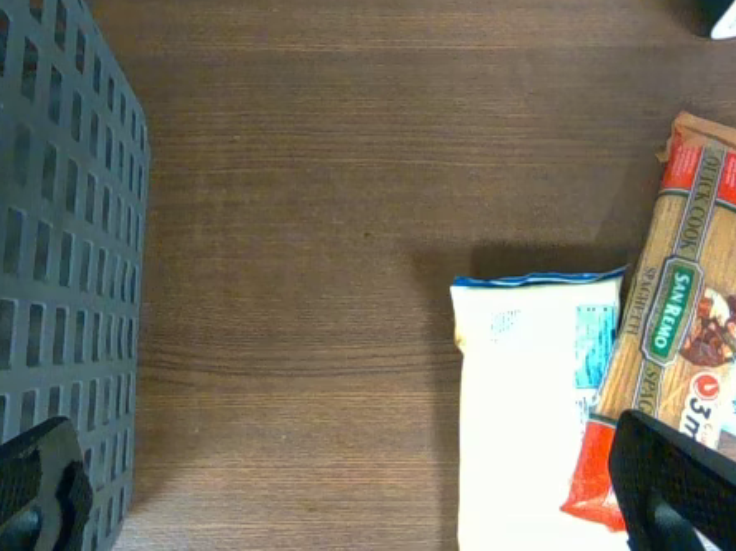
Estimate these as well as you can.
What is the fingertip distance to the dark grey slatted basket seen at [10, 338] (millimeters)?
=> It measures 169 millimeters.
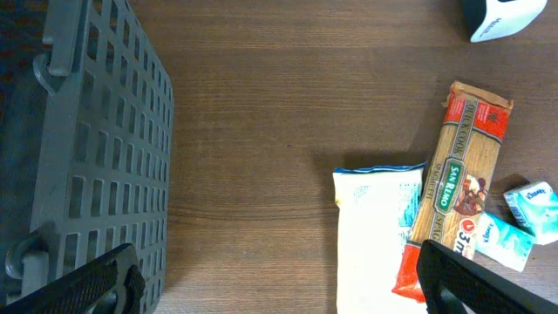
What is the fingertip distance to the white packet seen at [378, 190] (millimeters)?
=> It measures 319 millimeters.
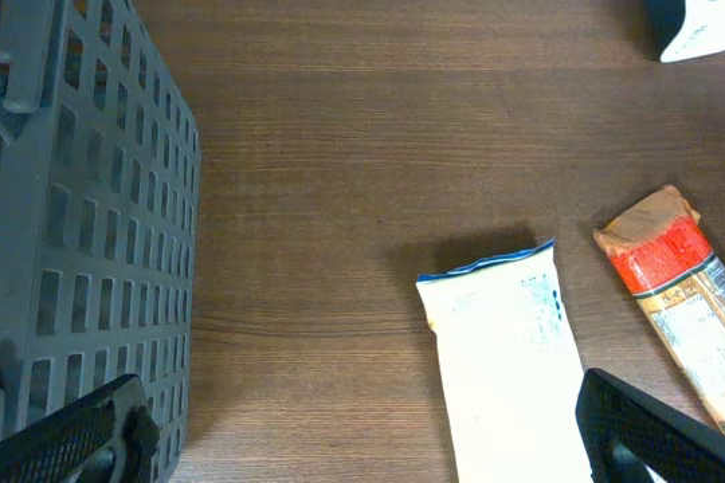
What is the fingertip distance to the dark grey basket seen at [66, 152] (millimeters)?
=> It measures 185 millimeters.
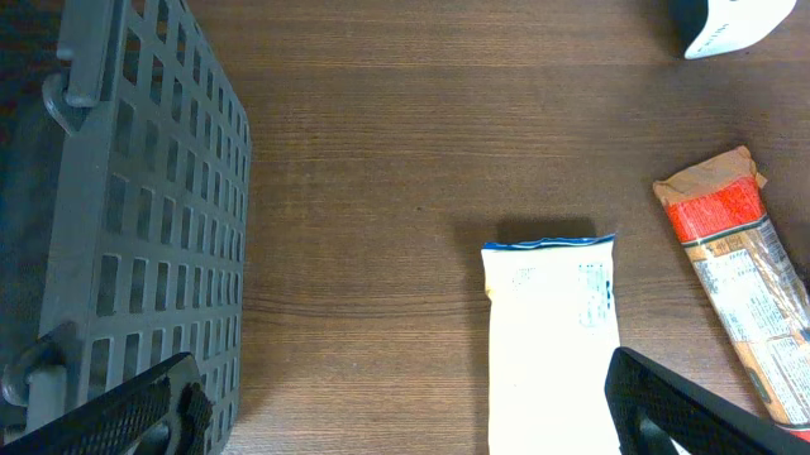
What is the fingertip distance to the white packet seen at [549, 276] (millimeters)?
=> It measures 316 millimeters.
